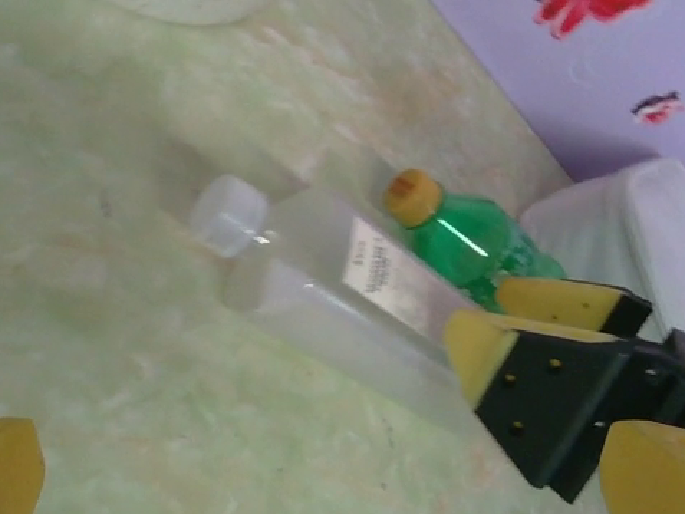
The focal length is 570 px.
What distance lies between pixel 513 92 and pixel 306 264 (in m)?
0.46

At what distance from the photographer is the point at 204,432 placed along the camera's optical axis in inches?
8.94

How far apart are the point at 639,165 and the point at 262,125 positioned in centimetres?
36.9

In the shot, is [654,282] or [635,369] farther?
[654,282]

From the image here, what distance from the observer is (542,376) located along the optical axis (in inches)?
8.05

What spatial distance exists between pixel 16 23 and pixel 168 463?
18.1 cm

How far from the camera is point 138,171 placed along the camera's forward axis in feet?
0.77

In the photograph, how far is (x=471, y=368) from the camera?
0.728 ft

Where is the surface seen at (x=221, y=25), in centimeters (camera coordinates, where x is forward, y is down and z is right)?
(29.3, -12.4, -6.4)

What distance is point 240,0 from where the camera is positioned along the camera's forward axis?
0.877 feet

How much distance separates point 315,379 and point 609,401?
13.3cm

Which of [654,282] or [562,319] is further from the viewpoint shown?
[654,282]

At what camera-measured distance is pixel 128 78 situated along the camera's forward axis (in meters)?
0.24

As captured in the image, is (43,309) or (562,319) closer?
(43,309)

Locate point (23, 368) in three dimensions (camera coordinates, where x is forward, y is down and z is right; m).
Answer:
(0.184, 0.037, -0.107)

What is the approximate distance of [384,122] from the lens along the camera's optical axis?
1.256ft

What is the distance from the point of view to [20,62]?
20.8 centimetres

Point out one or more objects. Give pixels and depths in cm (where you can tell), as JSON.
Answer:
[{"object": "clear bottle", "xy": [328, 303]}, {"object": "green bottle", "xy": [464, 246], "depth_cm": 32.2}]
